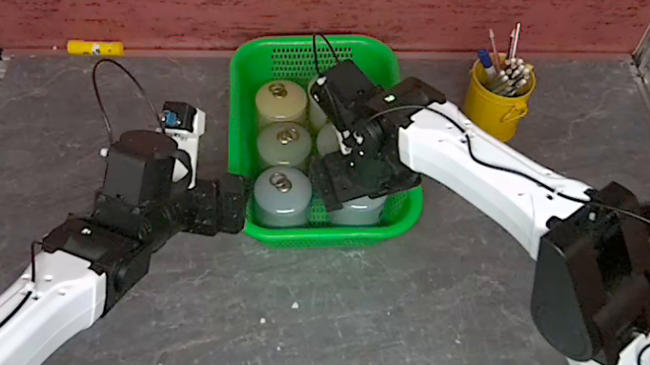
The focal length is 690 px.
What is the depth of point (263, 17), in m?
1.208
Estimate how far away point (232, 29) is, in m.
1.231
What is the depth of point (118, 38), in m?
1.255
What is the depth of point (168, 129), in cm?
75.1
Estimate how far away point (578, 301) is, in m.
0.533
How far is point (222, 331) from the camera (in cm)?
91.3
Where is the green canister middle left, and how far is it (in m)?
(282, 144), 0.997 m
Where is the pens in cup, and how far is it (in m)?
(509, 75), 0.976 m
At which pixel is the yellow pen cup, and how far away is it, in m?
(502, 113), 1.051 m
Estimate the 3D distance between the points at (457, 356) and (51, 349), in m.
0.547
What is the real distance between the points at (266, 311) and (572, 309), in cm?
47.8
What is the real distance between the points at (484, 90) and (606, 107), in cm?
28.0
